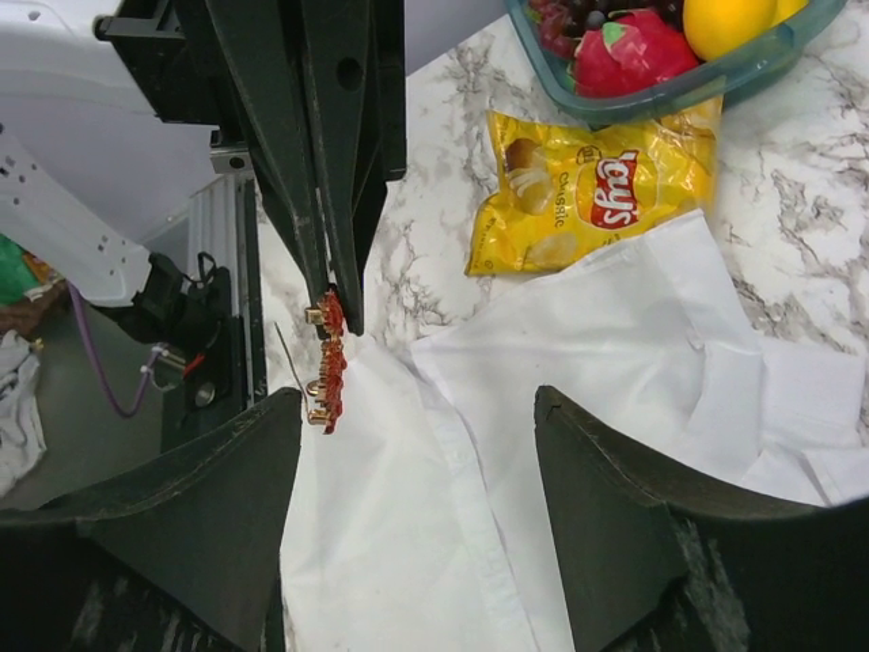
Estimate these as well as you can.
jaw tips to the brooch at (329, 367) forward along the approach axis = 1.3 cm
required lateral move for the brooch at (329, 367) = left
